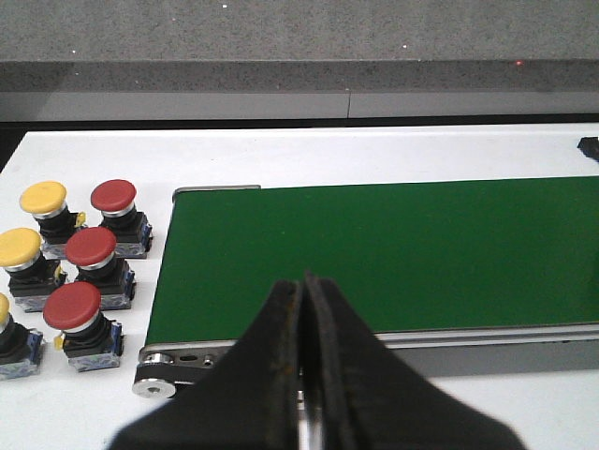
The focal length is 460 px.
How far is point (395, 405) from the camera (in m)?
0.065
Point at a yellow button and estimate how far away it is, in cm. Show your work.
Pixel: (42, 197)
Endpoints: (21, 197), (65, 197)
Apparent size = 65 - 21 = 44 px
Physical size: about 3.7 cm
Depth = focal length * physical size / apparent size = 460 * 3.7 / 44 = 38.7 cm
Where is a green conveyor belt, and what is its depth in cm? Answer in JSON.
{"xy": [459, 253], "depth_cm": 36.6}
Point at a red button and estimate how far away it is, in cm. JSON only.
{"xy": [73, 304], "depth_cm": 32.7}
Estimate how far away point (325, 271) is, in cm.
35.5
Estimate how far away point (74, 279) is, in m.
0.430
